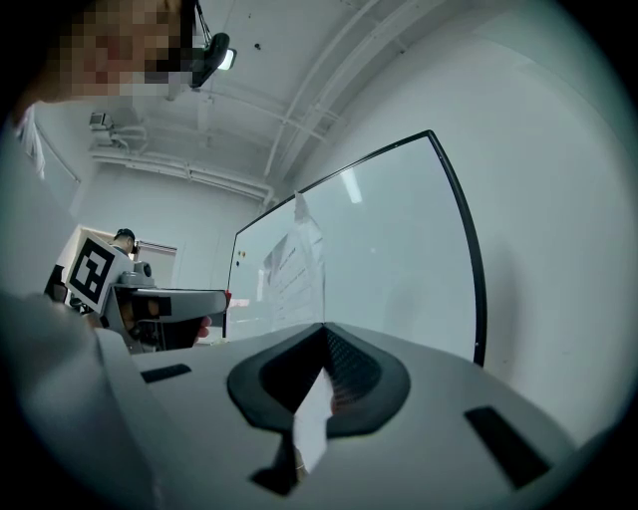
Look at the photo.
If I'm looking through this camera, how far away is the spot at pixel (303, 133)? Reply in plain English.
Relative to the camera, the spot at pixel (303, 133) sits at a depth of 5.9 feet.
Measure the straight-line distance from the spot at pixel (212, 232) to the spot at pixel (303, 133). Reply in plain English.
The spot at pixel (303, 133) lies at a distance from the spot at pixel (212, 232) of about 6.6 feet.
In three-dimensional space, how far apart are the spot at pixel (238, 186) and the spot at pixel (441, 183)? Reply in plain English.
A string stretched from the spot at pixel (238, 186) to the spot at pixel (441, 183) would measure 8.9 feet.
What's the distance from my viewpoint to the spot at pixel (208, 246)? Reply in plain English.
Relative to the camera, the spot at pixel (208, 246) sits at a depth of 6.4 feet.
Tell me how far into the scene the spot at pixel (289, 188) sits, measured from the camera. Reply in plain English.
The camera depth at the spot at pixel (289, 188) is 9.1 feet.
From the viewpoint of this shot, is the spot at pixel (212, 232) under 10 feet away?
yes
